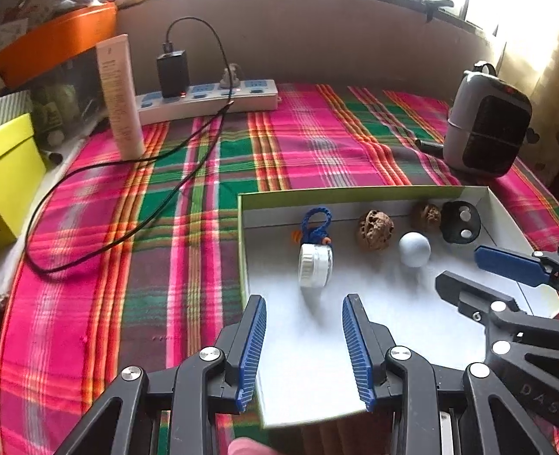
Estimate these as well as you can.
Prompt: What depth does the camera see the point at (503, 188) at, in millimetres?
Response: around 270mm

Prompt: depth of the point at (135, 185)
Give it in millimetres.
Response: around 246mm

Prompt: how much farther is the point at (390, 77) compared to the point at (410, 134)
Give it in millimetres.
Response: around 159mm

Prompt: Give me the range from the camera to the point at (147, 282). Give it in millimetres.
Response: around 176mm

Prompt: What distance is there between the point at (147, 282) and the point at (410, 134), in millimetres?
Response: around 371mm

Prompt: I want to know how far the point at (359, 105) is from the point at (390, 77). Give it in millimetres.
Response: around 205mm

